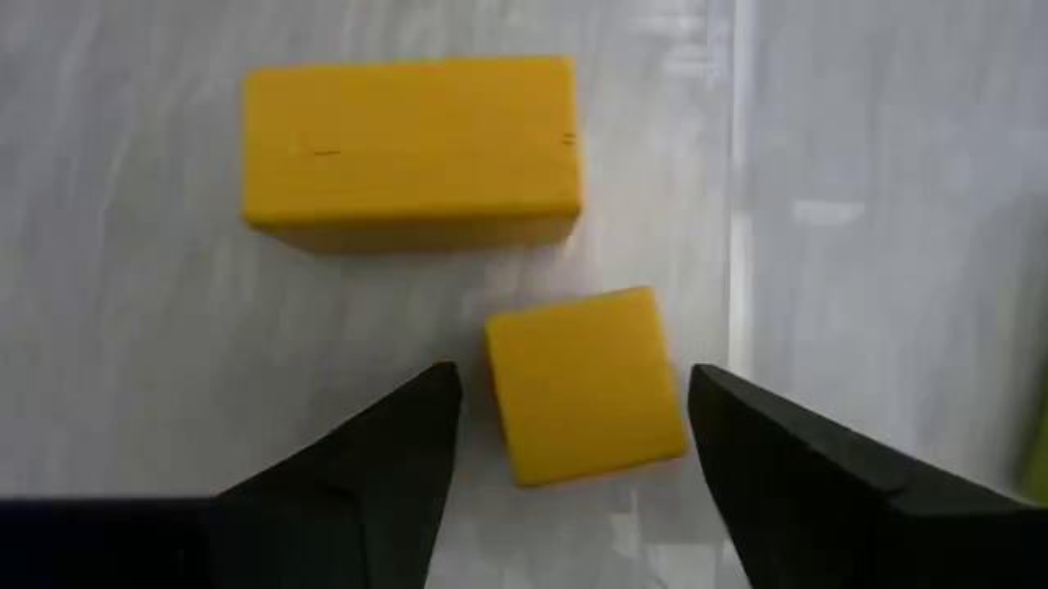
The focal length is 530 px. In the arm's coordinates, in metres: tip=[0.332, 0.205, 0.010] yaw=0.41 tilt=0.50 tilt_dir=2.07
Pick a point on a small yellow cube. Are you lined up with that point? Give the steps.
Small yellow cube: at (583, 383)
Where the gripper would land: (573, 384)
Gap right in the picture ≈ 0.000 m
Gap up in the picture ≈ 0.001 m
Picture right, in the arm's axes = (cos(yaw), sin(yaw)) = (cos(0.41), sin(0.41)) = (0.917, 0.399)
Picture up, in the arm's axes = (-sin(yaw), cos(yaw)) = (-0.399, 0.917)
Move = gap right × picture right + gap up × picture up = 0.000 × (0.917, 0.399) + 0.001 × (-0.399, 0.917) = (0.000, 0.001) m
Target = tip + move = (0.332, 0.205) + (0.000, 0.001) = (0.332, 0.206) m
Distance to move = √(0.000² + 0.001²) = 0.001 m
Lined up (within 0.02 m)? 0.001 < 0.02, so yes
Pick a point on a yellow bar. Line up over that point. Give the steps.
Yellow bar: at (410, 141)
Where the gripper would land: (573, 384)
Gap right in the picture ≈ -0.028 m
Gap up in the picture ≈ 0.041 m
Picture right, in the arm's axes = (cos(yaw), sin(yaw)) = (cos(0.41), sin(0.41)) = (0.917, 0.399)
Picture up, in the arm's axes = (-sin(yaw), cos(yaw)) = (-0.399, 0.917)
Move = gap right × picture right + gap up × picture up = -0.028 × (0.917, 0.399) + 0.041 × (-0.399, 0.917) = (-0.042, 0.026) m
Target = tip + move = (0.332, 0.205) + (-0.042, 0.026) = (0.290, 0.231) m
Distance to move = √((-0.042)² + 0.026²) = 0.049 m
Already lined up (within 0.02 m)? 0.049 ≥ 0.02, so no
